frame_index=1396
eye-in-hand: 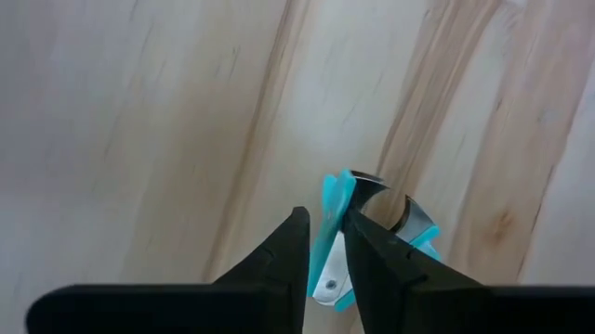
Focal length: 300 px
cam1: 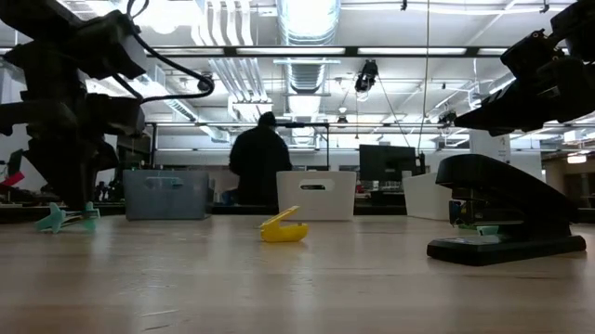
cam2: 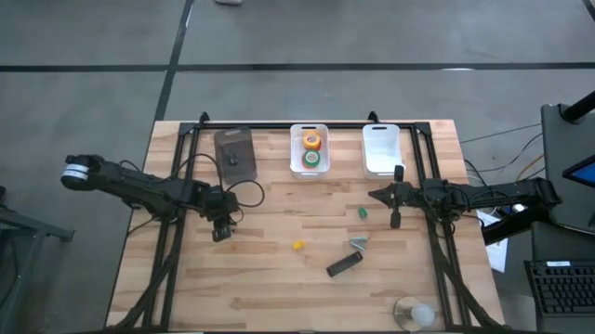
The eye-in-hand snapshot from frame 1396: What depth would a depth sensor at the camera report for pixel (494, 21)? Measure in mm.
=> Approximately 152 millimeters.
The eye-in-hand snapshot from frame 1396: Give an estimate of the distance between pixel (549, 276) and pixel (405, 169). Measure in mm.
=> Approximately 111 millimeters.
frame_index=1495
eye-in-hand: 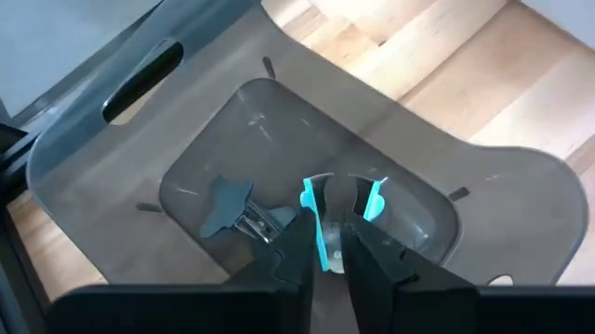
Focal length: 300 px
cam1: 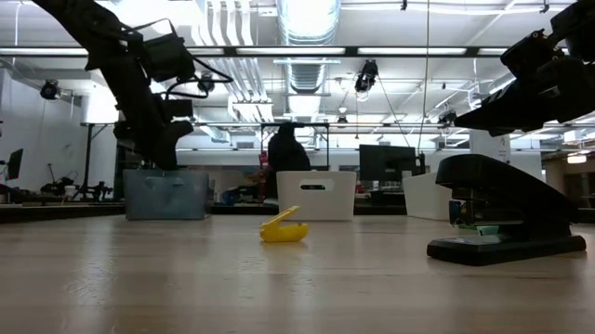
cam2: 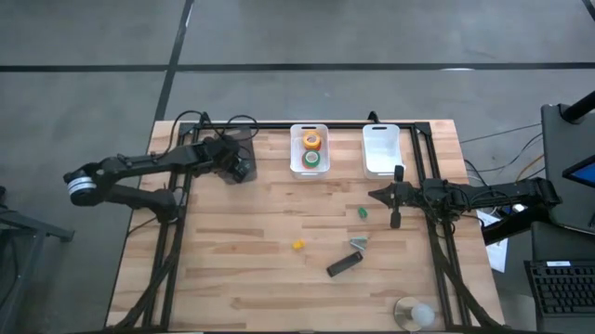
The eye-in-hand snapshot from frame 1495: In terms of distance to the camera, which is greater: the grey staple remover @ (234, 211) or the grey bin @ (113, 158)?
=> The grey bin.
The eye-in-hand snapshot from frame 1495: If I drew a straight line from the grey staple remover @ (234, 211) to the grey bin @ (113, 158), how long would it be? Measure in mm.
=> Approximately 121 millimeters.
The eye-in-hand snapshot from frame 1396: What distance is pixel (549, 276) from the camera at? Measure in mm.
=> Approximately 172 millimeters.
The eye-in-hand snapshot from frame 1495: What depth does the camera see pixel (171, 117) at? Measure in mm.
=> Approximately 246 millimeters.
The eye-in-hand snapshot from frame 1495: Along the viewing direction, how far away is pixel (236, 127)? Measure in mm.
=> Approximately 234 millimeters.
